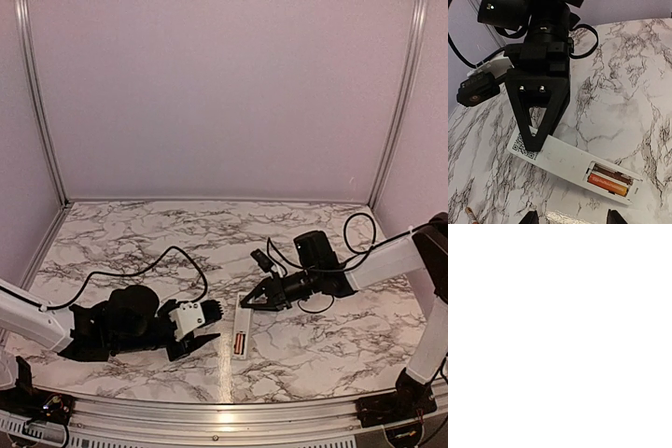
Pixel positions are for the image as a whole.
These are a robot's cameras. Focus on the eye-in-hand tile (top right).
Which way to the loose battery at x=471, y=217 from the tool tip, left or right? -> left
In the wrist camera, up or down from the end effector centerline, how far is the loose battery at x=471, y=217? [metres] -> down 0.147 meters
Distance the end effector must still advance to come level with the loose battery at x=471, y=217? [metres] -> around 0.092 meters
